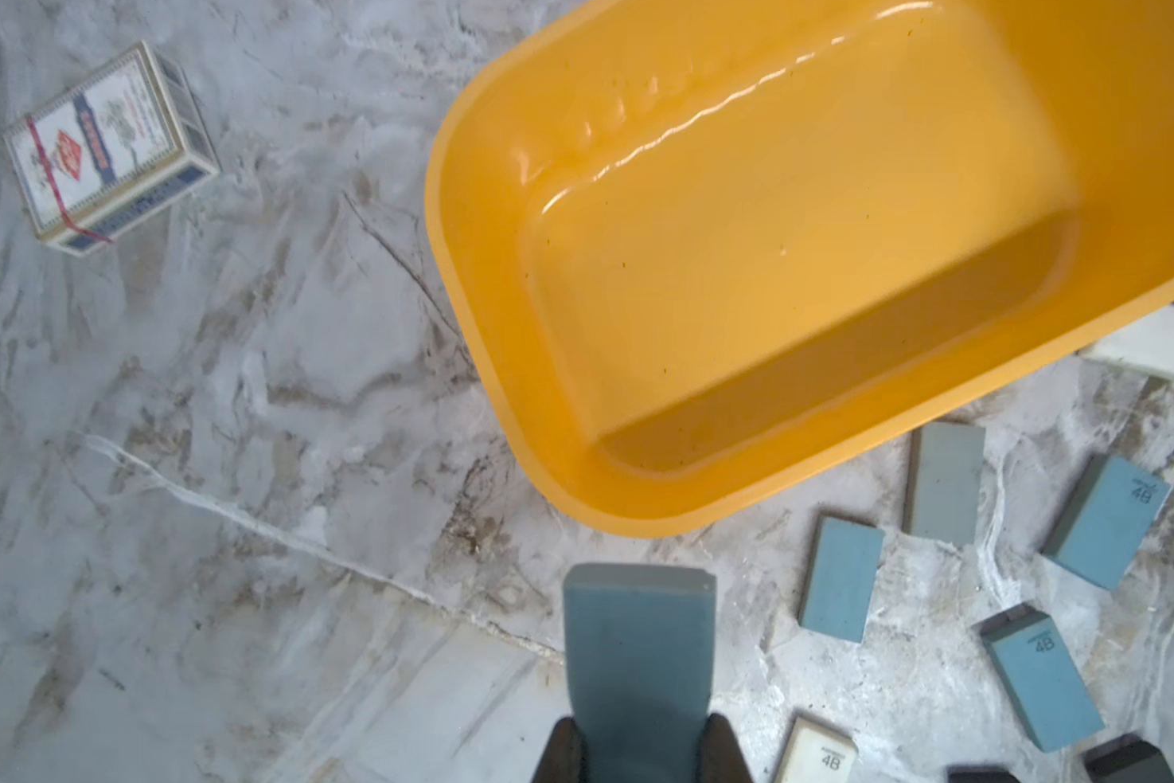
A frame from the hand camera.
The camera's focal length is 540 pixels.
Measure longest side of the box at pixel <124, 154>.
9 centimetres

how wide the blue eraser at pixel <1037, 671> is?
3 centimetres

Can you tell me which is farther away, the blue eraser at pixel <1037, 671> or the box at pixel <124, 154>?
the box

